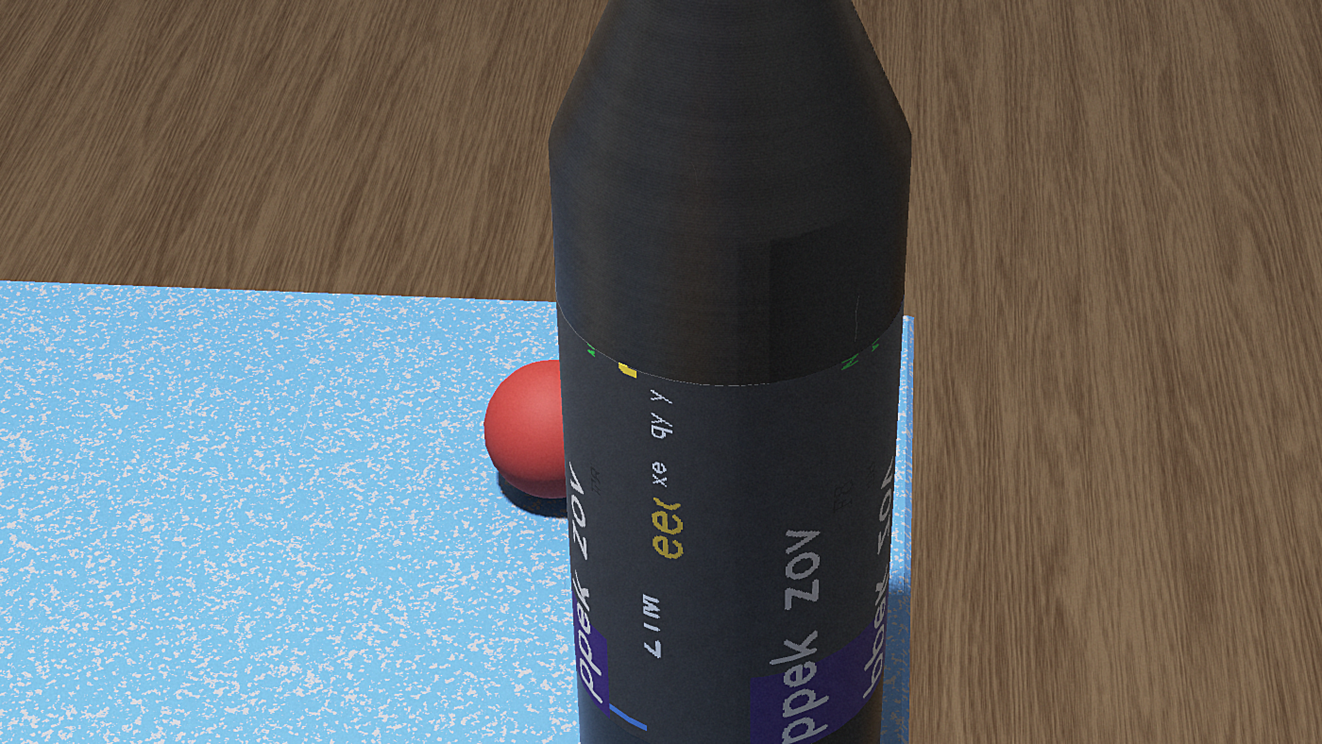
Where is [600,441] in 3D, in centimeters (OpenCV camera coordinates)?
(-1.3, 1.5, 52.4)

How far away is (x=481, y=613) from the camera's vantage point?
664 mm

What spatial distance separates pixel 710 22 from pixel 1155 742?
4.086 ft

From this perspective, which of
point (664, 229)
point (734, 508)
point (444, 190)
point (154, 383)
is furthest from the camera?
point (444, 190)

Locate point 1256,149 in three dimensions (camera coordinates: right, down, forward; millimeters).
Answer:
(543, -203, 2212)

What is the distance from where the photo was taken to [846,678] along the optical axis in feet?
1.851

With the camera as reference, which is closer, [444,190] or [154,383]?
[154,383]

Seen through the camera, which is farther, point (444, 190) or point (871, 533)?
point (444, 190)

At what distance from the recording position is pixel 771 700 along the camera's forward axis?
1.820 feet

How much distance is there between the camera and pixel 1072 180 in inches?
85.65

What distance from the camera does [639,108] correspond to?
476 mm

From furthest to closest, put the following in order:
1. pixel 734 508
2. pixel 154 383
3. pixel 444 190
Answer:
pixel 444 190 > pixel 154 383 > pixel 734 508

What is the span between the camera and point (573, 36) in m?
2.398

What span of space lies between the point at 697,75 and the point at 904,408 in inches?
11.03

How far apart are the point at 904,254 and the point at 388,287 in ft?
5.170

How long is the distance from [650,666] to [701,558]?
39 millimetres

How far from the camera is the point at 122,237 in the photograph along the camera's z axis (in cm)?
213.0

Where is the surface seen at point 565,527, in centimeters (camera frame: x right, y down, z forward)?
(-2.7, 4.4, 69.2)

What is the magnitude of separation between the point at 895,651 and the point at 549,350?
0.168m

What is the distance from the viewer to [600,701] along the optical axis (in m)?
0.577

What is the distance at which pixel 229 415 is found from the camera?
735mm

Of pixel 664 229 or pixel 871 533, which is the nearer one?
pixel 664 229

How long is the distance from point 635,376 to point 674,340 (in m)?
0.015
